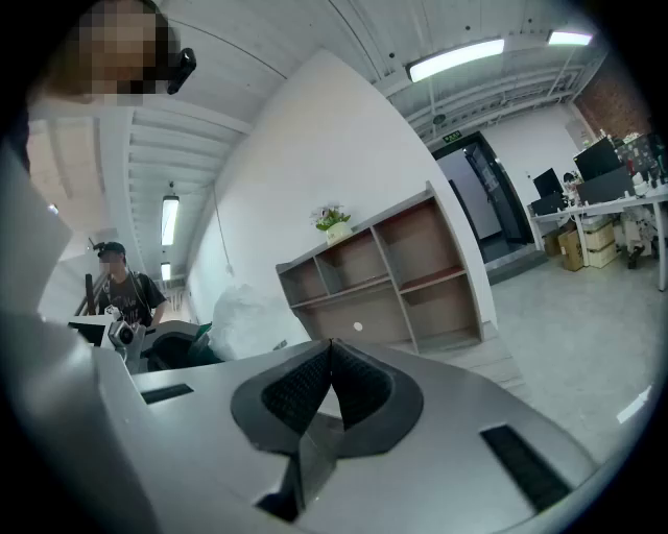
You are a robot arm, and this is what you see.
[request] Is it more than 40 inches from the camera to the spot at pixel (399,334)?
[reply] no
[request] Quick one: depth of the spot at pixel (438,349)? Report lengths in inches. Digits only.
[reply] 19.5
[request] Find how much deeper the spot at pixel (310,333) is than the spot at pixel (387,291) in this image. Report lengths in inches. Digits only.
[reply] 9.3
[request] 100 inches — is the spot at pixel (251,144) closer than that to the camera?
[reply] yes
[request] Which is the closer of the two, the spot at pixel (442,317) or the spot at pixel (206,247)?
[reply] spot at pixel (442,317)
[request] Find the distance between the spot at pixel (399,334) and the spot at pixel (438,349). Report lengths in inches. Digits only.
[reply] 8.8
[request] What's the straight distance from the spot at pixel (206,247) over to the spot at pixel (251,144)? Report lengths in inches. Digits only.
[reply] 68.8
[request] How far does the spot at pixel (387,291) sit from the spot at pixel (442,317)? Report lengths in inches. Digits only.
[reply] 10.6
